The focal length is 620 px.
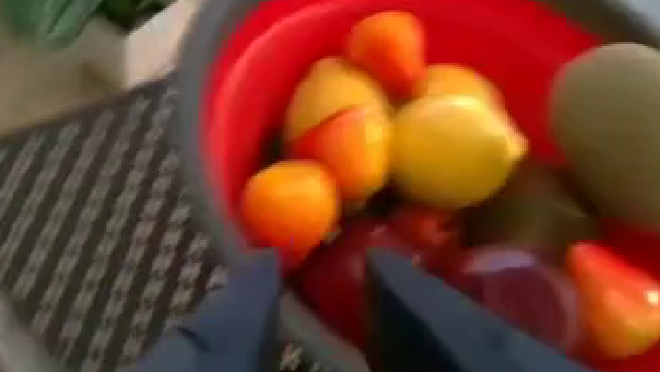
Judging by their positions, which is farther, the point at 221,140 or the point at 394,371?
the point at 221,140

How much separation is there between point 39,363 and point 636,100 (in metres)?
0.215

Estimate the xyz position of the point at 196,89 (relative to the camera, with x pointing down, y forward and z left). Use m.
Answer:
(-0.029, 0.180, 0.040)

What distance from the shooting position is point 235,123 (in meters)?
0.212

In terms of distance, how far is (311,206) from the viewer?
0.644 ft

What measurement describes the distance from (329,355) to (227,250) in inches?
1.40

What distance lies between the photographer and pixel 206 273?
23.4 cm

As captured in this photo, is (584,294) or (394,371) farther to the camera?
(584,294)

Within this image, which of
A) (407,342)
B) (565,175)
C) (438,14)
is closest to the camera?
(407,342)

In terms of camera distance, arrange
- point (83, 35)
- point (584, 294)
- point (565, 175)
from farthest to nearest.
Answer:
point (83, 35) → point (565, 175) → point (584, 294)

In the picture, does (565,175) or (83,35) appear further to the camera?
(83,35)

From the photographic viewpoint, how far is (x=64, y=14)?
326 mm

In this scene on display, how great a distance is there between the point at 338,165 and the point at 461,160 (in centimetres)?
4.0

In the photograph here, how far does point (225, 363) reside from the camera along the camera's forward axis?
66 mm

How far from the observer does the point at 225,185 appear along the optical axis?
0.194 m

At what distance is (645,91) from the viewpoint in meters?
0.213

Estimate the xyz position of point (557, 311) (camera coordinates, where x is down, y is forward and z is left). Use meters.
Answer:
(0.034, 0.175, -0.060)

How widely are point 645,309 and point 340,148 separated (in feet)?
0.337

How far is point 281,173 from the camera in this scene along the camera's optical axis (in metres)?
0.200

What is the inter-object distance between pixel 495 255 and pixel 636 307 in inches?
1.78

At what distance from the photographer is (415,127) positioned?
0.715 ft

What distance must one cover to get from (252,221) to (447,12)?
129 mm

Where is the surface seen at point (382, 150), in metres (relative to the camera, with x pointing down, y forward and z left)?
(-0.012, 0.216, -0.017)
